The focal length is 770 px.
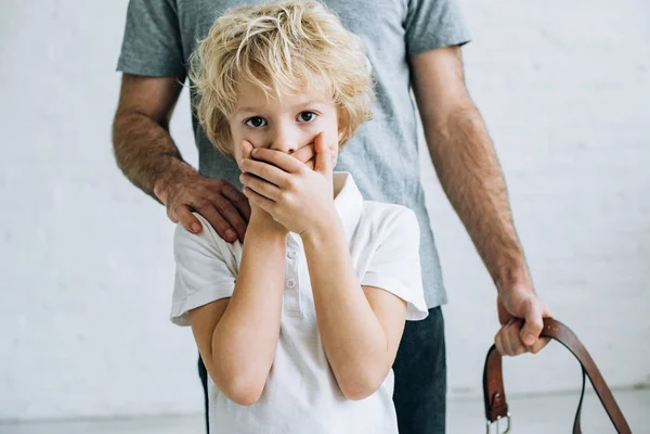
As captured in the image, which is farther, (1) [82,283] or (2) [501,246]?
(1) [82,283]

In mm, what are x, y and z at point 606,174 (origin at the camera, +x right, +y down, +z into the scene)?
(1177, -179, 3227)

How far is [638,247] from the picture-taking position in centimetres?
325

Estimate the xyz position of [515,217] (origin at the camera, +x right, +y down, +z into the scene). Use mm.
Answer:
(796, 2, 3227)

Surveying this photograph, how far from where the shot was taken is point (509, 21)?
3.16 meters

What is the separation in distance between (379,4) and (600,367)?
252 centimetres

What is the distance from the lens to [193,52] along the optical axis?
3.96 ft

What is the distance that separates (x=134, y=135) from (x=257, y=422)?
2.05 ft

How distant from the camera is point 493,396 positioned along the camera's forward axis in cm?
124

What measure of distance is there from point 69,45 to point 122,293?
1.01 meters

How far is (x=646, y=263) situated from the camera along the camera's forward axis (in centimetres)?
326

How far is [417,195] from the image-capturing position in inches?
53.2

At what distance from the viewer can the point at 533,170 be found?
3.20 metres

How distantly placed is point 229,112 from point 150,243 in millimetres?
2214

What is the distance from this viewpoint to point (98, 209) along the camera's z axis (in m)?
3.10

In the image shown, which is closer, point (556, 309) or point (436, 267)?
point (436, 267)

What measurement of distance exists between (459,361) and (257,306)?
2502 mm

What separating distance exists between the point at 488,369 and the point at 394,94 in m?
0.48

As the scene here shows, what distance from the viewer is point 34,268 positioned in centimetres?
312

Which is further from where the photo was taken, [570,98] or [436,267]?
[570,98]

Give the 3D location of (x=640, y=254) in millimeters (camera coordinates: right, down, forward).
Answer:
(1332, 158, 3250)
